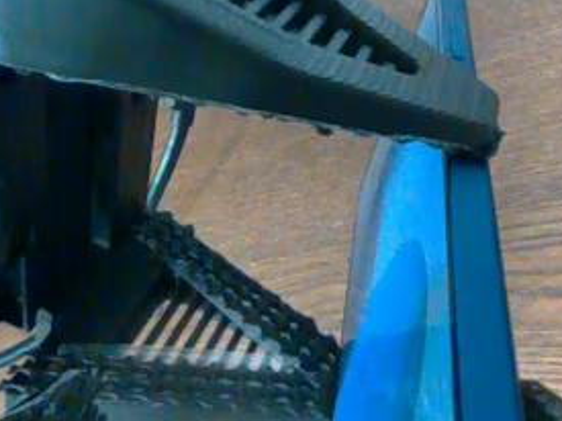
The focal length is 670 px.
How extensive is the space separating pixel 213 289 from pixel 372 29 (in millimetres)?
89

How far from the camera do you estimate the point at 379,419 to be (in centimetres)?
11.2

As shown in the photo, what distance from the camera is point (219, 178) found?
39.5 centimetres

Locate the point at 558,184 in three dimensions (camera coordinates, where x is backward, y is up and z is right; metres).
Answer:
(-0.244, 0.010, 0.104)

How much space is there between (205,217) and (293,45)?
0.30 m

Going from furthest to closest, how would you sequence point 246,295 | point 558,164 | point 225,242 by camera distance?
point 225,242 > point 558,164 > point 246,295

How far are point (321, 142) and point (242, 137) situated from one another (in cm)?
6.7

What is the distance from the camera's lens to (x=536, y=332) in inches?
9.37

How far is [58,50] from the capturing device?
9.2 cm

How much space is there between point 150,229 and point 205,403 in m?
0.05

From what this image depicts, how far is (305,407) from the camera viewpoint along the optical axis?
0.509 feet

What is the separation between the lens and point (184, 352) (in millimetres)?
164

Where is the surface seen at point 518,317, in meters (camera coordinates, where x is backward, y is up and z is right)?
(-0.244, -0.039, 0.087)

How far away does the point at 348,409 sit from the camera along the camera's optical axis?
13.2cm

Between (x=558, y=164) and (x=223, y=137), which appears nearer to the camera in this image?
(x=558, y=164)

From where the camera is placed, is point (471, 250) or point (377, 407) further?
point (377, 407)

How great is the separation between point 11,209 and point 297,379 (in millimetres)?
74

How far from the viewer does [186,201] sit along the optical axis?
0.41 m

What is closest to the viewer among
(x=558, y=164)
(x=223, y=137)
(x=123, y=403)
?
(x=123, y=403)

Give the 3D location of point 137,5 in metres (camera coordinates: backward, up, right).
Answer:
(-0.088, 0.028, -0.019)

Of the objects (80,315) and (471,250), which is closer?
(471,250)

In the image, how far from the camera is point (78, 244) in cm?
16.7
